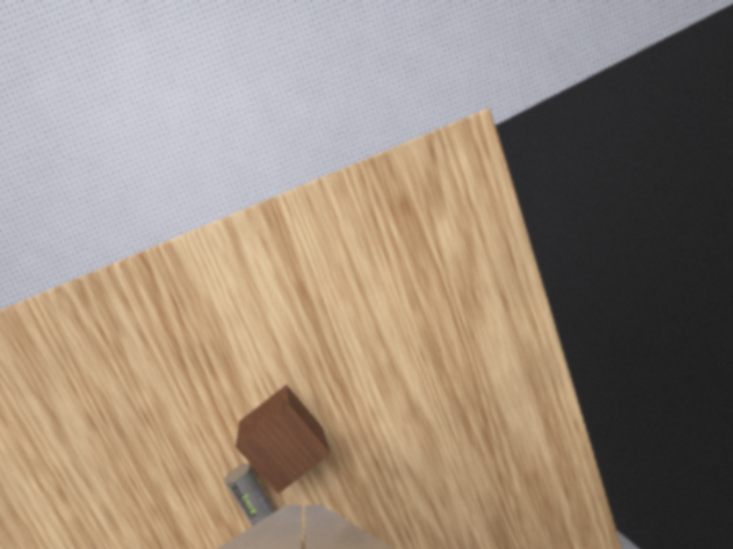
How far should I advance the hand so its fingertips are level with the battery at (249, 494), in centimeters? Around 14.7cm
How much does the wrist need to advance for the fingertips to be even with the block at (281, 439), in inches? Around 4.8in
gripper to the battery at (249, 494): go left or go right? Left
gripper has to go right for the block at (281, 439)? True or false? False
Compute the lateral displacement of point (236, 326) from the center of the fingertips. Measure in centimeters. Left by 4.6cm
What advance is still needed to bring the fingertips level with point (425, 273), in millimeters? Around 162mm
